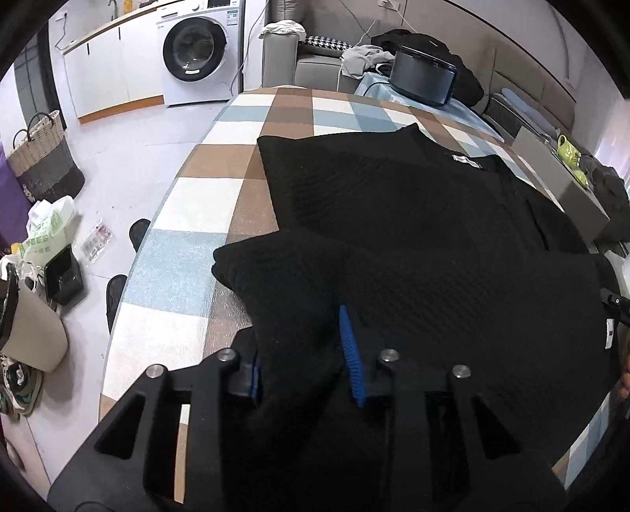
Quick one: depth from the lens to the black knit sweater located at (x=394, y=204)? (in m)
0.226 metres
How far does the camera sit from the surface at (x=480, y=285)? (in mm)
171 millimetres
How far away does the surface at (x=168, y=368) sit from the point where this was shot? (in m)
0.124 metres
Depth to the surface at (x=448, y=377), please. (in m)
0.064 metres
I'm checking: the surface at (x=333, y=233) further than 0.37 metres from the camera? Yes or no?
no
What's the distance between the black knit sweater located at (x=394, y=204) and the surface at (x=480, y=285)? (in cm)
11.4 centimetres
